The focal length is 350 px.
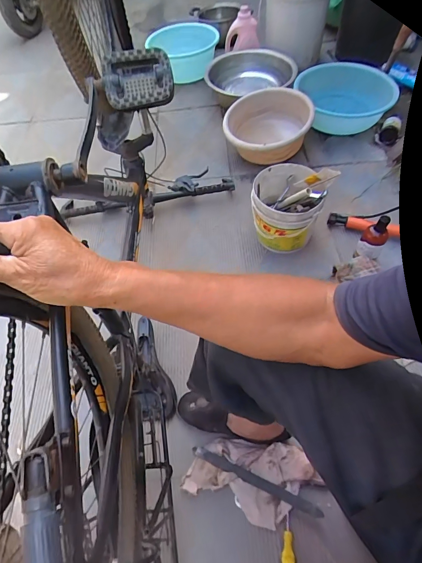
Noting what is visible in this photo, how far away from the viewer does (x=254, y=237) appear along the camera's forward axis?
111.1cm

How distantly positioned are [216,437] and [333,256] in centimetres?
62.5

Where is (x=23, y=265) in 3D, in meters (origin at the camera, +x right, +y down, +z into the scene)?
(-0.153, -0.013, 0.283)

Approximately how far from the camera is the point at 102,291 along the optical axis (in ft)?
0.989

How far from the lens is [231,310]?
332 millimetres

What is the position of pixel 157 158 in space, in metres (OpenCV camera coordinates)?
(-0.190, -0.436, 1.230)

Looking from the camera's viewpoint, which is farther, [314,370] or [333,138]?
[333,138]

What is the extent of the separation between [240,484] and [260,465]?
0.058 m

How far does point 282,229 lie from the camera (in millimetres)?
970

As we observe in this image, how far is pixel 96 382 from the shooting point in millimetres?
535

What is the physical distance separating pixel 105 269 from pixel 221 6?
2.190 m

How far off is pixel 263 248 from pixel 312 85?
785mm

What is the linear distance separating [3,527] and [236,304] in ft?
1.027

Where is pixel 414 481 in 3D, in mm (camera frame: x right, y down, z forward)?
(229, 224, 390)

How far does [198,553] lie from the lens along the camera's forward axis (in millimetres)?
723

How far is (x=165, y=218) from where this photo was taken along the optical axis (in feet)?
3.902

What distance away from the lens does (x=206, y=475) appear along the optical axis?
752mm

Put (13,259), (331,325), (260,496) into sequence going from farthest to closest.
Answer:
(260,496) > (331,325) > (13,259)

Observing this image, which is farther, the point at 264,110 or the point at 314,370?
the point at 264,110

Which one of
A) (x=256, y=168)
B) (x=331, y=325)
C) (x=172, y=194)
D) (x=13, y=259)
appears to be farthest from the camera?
(x=256, y=168)

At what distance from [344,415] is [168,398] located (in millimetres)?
507

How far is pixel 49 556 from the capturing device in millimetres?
249
